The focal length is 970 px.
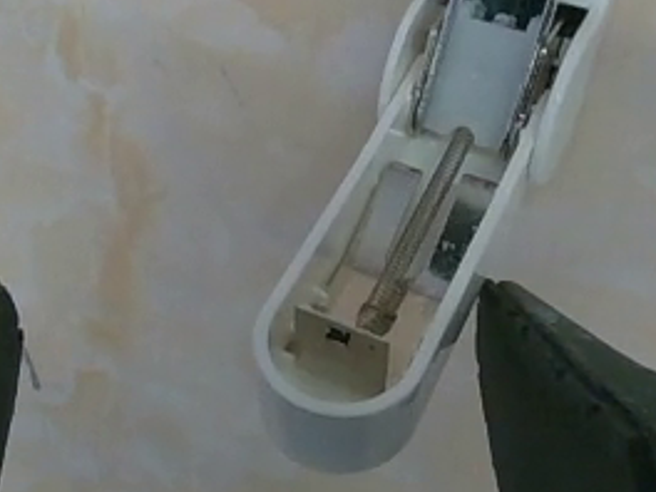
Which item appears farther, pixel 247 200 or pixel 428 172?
pixel 247 200

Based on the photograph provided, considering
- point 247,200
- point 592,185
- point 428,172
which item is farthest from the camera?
point 247,200

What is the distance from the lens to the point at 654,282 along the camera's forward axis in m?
0.169

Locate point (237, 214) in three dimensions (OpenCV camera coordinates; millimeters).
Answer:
(-18, -6, 195)

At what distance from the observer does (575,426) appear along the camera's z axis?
0.339ft

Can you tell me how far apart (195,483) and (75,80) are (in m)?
0.092

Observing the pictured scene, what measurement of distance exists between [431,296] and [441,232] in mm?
13

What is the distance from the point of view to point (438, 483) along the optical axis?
0.195m

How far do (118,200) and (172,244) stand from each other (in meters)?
0.016

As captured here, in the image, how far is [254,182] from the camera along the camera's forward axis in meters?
0.191

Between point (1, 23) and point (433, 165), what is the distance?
0.110 m

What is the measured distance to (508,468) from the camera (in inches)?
5.17

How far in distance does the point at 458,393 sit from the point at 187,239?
6.2cm

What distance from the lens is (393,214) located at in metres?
0.137

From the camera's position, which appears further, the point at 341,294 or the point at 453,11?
the point at 453,11

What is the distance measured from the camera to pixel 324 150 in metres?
0.184

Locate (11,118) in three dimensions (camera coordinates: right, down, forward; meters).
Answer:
(-0.070, -0.028, 0.209)

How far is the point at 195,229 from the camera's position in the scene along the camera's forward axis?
0.199 meters

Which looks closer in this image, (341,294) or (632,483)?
(632,483)

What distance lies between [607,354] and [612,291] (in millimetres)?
57

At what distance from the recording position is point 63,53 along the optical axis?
0.199 m

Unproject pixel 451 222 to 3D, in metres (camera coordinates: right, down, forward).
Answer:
(0.017, -0.003, 0.138)

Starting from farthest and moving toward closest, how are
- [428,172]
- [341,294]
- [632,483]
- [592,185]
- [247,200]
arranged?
[247,200], [592,185], [428,172], [341,294], [632,483]
